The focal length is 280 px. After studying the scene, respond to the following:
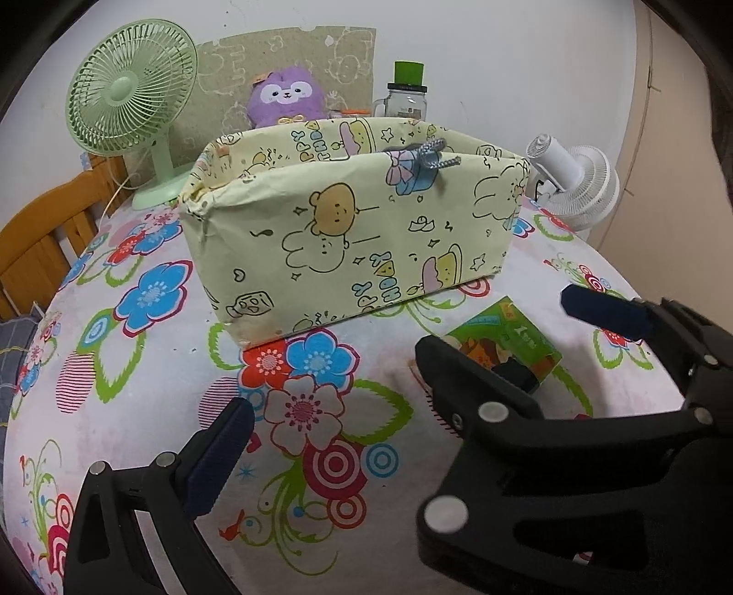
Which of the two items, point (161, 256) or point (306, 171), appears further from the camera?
point (161, 256)

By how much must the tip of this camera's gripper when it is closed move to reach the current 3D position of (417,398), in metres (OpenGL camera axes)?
(0.025, -0.006, -0.011)

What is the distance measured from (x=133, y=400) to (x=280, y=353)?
10.6cm

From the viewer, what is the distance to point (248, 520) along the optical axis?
0.310 feet

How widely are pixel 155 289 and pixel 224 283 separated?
14.9 cm

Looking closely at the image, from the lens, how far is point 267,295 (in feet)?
0.412

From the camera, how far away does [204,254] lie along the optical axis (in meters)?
0.098

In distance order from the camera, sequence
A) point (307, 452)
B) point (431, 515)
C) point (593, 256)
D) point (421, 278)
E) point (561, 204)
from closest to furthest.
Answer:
point (431, 515) < point (307, 452) < point (421, 278) < point (593, 256) < point (561, 204)

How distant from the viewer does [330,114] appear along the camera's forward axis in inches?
17.05

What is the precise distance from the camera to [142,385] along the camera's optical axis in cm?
13.4

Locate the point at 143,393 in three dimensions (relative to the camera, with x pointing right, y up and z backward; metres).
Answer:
(-0.141, -0.046, -0.130)

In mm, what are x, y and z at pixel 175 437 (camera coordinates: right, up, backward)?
(-104, -63, -116)

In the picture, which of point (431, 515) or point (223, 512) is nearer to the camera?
point (431, 515)

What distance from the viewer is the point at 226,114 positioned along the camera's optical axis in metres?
0.400

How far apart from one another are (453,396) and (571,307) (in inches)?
4.34

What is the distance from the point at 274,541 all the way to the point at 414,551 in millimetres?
61

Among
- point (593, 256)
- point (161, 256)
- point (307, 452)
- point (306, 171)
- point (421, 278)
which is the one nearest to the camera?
point (306, 171)

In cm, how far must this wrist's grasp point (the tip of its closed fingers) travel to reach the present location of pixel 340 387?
2.0

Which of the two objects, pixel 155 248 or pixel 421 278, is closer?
pixel 421 278

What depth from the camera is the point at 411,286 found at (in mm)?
170

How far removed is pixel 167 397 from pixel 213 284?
0.268ft

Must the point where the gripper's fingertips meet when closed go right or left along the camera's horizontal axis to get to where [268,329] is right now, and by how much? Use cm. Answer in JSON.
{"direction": "left", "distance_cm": 5.4}

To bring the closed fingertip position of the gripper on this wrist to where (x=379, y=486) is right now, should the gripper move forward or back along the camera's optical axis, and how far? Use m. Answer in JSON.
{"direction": "back", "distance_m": 0.020}

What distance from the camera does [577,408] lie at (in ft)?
0.438

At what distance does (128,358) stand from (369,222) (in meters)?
0.187

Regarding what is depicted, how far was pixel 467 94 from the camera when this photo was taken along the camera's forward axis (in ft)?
1.629

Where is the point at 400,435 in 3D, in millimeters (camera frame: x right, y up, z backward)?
(15, -56, -128)
